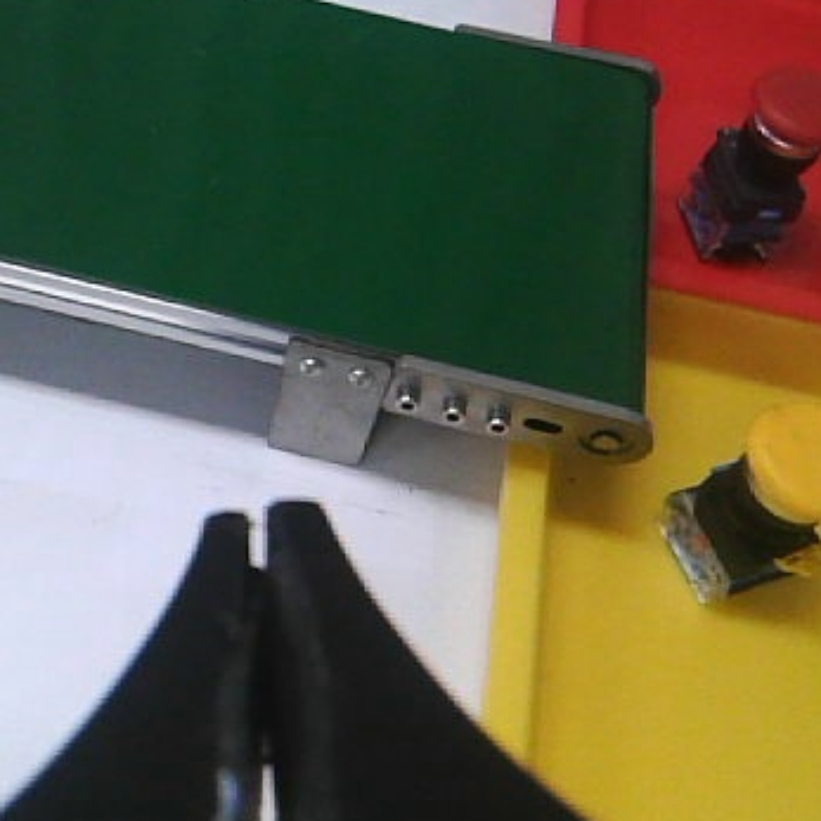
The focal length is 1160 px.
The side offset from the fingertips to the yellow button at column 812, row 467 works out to 15.5 cm to the right.
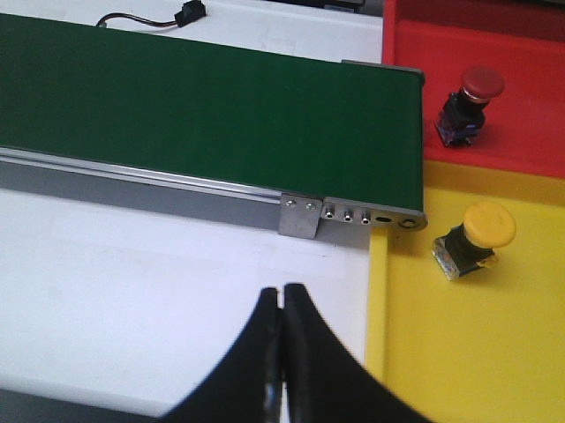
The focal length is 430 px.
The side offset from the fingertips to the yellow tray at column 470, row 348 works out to 14.7 cm to the right.
